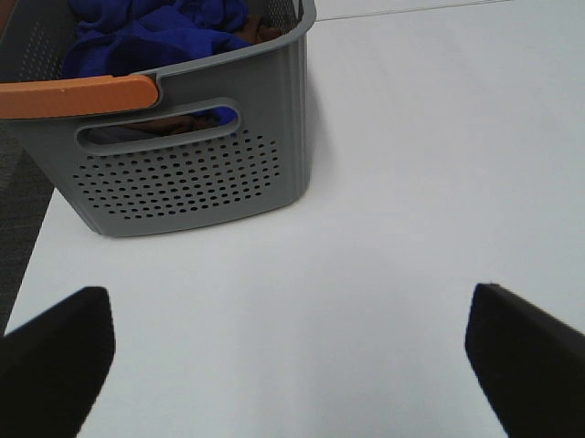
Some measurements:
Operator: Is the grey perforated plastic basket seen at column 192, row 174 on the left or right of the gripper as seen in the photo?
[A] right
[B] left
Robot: B
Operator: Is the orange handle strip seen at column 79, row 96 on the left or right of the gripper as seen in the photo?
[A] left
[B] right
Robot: A
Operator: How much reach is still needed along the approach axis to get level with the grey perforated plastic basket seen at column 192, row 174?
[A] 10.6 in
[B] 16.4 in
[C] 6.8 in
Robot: A
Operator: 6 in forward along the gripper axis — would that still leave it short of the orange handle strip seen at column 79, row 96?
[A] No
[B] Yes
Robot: B
